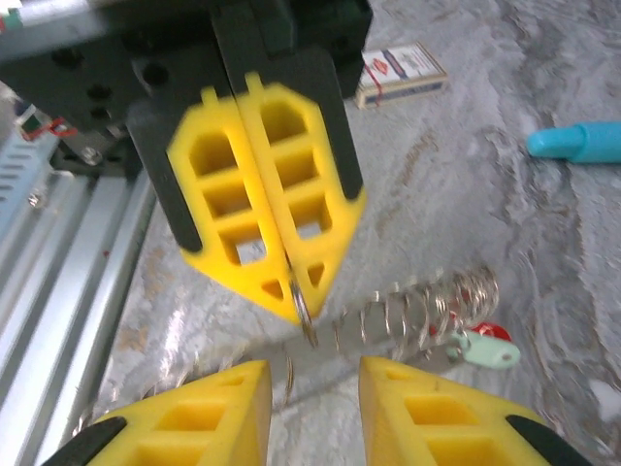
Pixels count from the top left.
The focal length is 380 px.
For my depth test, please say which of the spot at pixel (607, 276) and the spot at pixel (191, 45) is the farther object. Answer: the spot at pixel (607, 276)
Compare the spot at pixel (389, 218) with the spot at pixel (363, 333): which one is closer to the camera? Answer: the spot at pixel (363, 333)
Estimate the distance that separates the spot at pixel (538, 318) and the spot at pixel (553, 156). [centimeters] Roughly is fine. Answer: 14 centimetres
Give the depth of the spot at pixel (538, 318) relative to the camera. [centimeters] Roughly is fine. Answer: 24 centimetres
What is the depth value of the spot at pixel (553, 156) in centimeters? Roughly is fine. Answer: 31 centimetres
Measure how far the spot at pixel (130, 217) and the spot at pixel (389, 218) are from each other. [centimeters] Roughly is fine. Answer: 19 centimetres
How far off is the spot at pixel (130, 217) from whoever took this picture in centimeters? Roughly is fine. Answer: 28 centimetres
